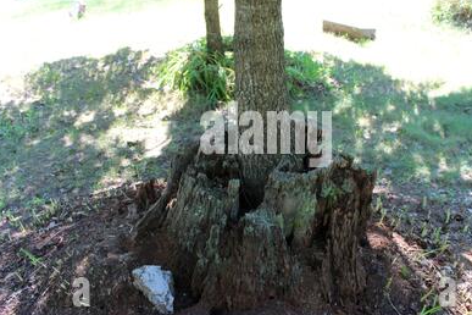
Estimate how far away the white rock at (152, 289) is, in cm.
287.1
